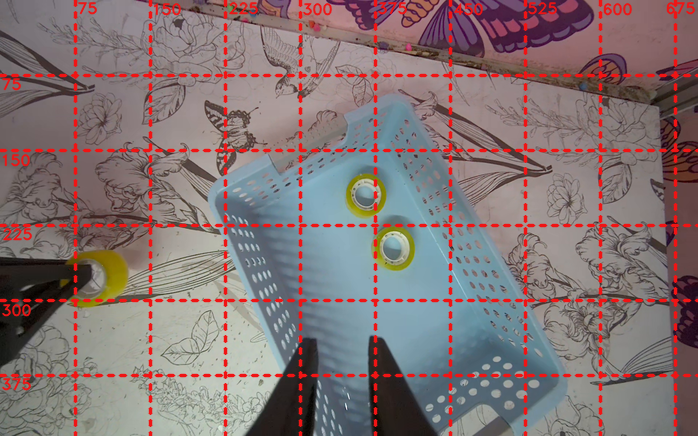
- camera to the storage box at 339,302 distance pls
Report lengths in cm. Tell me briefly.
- About 29.0 cm.
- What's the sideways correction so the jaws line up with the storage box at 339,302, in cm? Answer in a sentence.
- I'd say 0.6 cm to the left.
